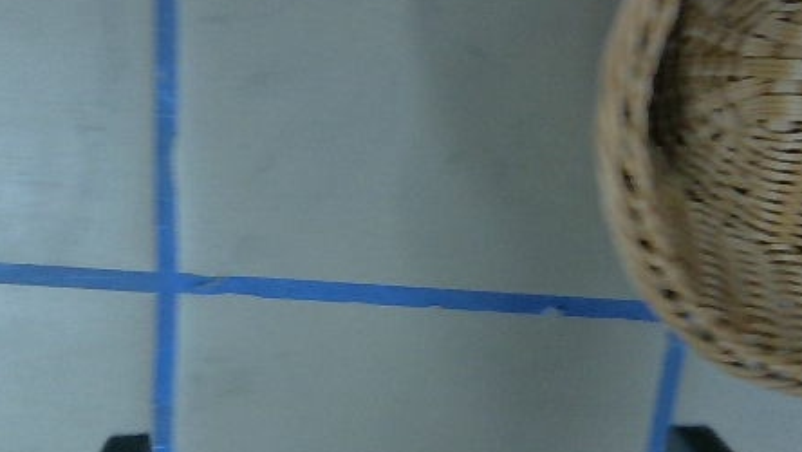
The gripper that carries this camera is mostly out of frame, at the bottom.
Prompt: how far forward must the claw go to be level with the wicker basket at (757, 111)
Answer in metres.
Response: 0.200 m

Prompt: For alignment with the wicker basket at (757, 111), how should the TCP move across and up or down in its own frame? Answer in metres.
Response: right 0.162 m, up 0.051 m

